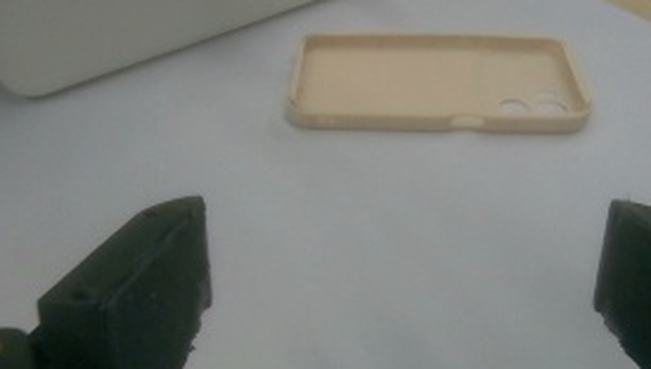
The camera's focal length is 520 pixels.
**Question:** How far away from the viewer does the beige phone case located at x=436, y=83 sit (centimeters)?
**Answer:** 30.1 cm.

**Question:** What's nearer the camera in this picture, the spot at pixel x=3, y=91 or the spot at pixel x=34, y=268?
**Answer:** The spot at pixel x=34, y=268.

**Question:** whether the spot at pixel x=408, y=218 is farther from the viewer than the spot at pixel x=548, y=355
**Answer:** Yes.

